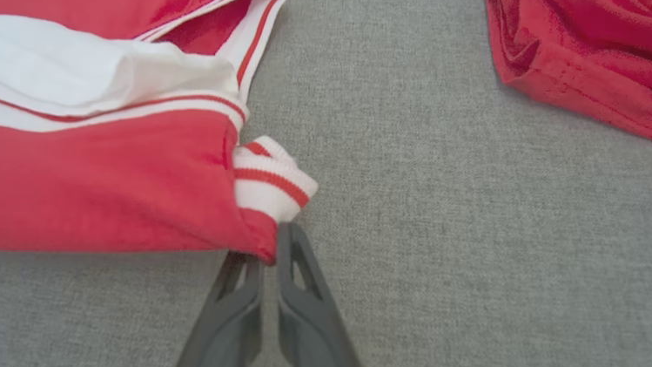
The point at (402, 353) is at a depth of 0.124 metres.
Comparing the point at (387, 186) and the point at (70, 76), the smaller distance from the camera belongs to the point at (70, 76).
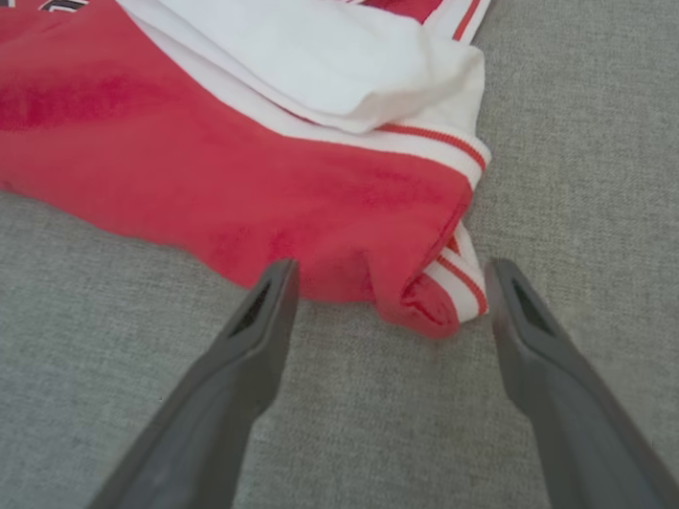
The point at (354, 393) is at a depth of 0.119 metres.
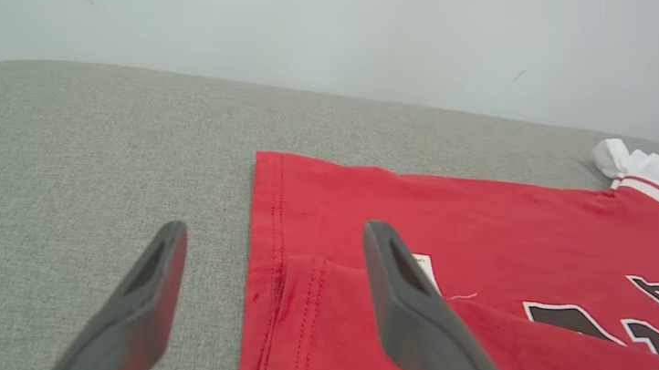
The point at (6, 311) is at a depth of 0.176 metres.
